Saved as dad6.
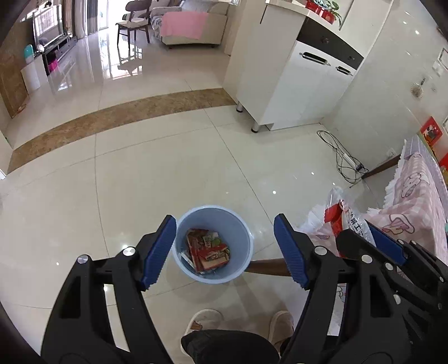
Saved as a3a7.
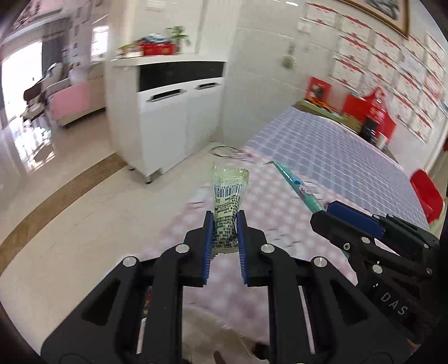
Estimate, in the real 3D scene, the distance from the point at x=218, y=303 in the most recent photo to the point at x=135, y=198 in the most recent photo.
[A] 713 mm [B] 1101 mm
[B]

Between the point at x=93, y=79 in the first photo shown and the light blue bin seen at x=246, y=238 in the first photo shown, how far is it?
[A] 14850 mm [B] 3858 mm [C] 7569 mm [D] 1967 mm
[D]

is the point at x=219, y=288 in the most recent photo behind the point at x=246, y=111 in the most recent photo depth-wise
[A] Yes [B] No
[B]

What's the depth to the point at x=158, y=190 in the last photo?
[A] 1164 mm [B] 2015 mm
[A]

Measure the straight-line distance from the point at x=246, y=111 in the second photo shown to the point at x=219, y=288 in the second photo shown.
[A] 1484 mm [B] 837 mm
[A]

